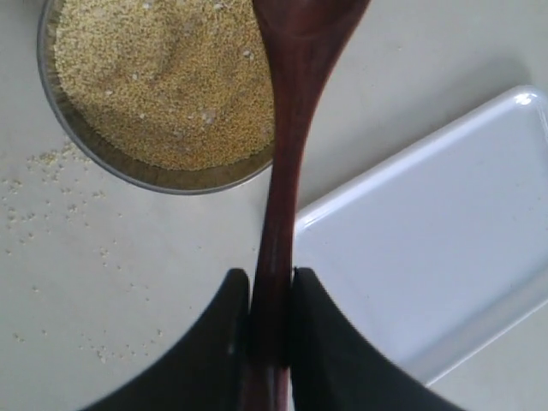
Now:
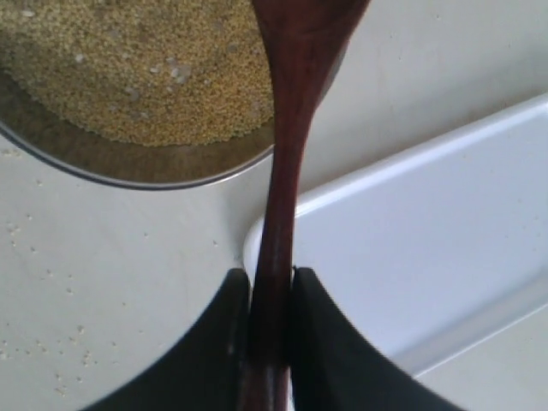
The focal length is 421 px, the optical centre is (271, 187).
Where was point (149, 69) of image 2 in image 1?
[187, 117]
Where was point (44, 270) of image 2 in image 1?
[128, 282]
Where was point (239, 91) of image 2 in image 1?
[250, 121]
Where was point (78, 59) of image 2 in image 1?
[141, 117]
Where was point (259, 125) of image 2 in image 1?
[268, 142]
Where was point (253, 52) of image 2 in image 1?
[255, 94]
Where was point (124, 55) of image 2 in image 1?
[170, 110]
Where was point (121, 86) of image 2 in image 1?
[170, 131]
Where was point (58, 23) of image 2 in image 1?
[127, 96]
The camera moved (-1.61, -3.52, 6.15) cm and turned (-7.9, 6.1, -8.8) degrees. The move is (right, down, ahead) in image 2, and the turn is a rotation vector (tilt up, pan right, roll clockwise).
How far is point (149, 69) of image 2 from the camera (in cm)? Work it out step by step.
Same point in image 1: (187, 117)
Lens distortion: small
Corrected for the turn = (187, 117) rotated by (7.9, -6.1, 8.8) degrees = (153, 36)
Parallax in y = 36 − 69 = -33 px
Pixels from centre = 36 − 187 = -151 px
Depth = (focal length × move down − pixels from centre × move ahead) / parallax = (421 × (-3.52) − (-151) × 6.15) / (-33) = (-1481.92 − (-928.65)) / (-33) = -553.27 / (-33) = 16.8 cm
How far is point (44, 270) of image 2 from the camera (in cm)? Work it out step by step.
Same point in image 1: (128, 282)
Lens distortion: small
Corrected for the turn = (128, 282) rotated by (7.9, -6.1, 8.8) degrees = (70, 199)
Parallax in y = 199 − 270 = -71 px
Pixels from centre = 199 − 187 = 12 px
Depth = (focal length × move down − pixels from centre × move ahead) / parallax = (421 × (-3.52) − 12 × 6.15) / (-71) = (-1481.92 − 73.8) / (-71) = -1555.72 / (-71) = 21.9 cm
